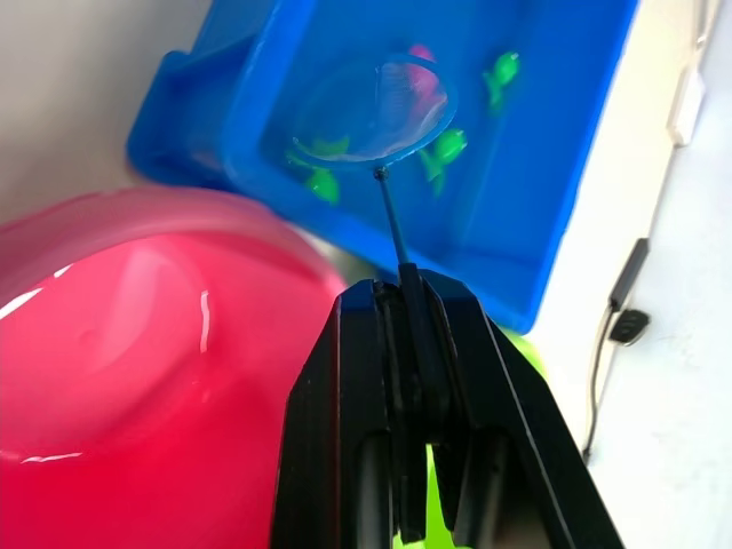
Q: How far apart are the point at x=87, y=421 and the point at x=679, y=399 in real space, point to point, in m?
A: approximately 0.650 m
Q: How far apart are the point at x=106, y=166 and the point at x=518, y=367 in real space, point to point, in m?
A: approximately 0.134 m
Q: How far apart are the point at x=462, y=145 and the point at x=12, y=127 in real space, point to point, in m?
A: approximately 0.204 m
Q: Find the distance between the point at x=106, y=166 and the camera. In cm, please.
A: approximately 13.8 cm
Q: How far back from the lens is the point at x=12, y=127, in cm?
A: approximately 12.3 cm
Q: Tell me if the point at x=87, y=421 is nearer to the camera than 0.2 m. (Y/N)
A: Y
